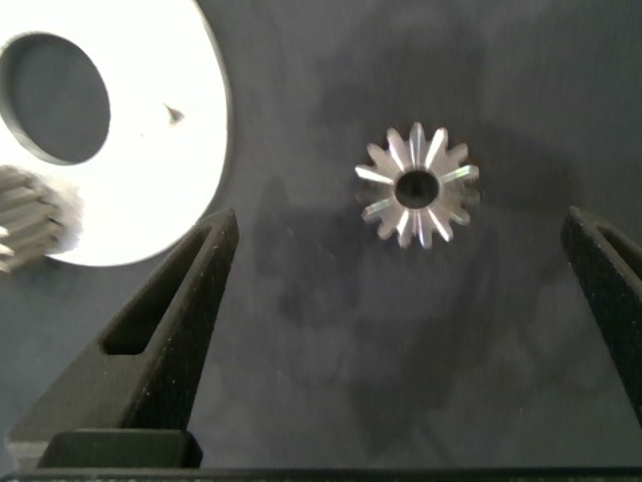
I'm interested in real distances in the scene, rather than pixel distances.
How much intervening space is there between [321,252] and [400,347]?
2.26 inches

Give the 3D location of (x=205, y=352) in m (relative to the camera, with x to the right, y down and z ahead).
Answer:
(-0.026, 0.026, 0.103)

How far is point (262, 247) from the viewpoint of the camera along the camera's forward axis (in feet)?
0.63

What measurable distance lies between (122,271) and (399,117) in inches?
5.63

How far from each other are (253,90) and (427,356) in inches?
5.35

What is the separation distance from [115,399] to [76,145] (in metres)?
0.15

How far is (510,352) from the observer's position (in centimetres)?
18.7

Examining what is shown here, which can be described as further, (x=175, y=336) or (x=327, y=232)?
(x=327, y=232)

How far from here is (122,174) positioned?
0.18m

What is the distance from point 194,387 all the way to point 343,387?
0.13 metres

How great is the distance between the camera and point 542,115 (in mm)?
150

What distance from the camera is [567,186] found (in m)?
0.16

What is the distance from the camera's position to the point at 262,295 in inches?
7.86

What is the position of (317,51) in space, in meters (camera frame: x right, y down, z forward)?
(-0.001, -0.069, 0.158)

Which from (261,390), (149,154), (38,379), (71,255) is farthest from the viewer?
(38,379)

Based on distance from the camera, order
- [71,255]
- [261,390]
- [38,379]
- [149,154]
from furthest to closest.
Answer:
[38,379], [261,390], [71,255], [149,154]

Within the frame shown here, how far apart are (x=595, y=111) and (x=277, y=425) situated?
20.2 cm

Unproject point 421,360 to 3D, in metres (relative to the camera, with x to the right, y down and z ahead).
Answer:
(0.047, 0.055, 0.197)

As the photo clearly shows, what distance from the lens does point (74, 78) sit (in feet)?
0.58

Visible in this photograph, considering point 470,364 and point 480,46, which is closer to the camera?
point 480,46

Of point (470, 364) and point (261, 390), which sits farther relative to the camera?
point (261, 390)

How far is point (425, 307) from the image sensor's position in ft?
0.61

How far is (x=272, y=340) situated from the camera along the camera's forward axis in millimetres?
208
